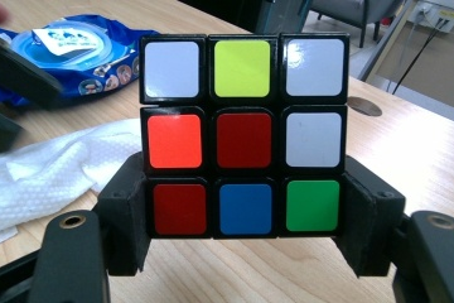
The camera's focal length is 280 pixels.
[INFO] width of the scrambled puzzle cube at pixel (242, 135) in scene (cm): 5.7
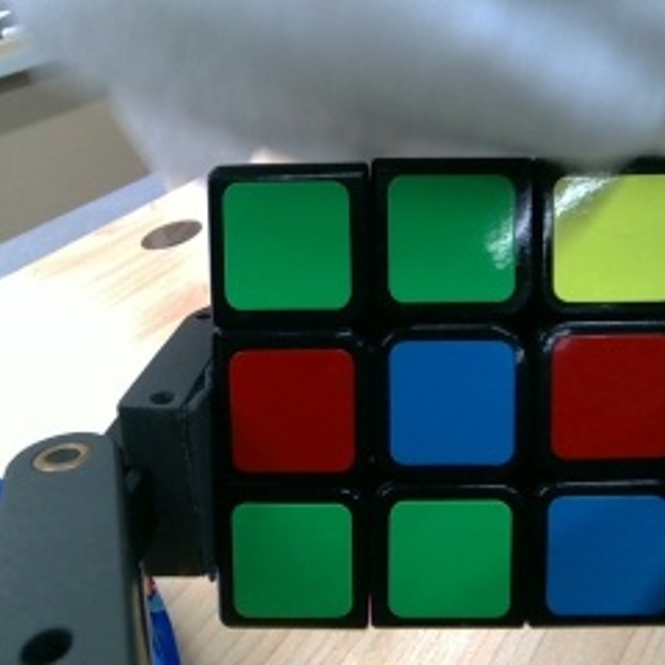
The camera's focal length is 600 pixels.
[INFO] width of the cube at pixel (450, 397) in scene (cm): 1.5
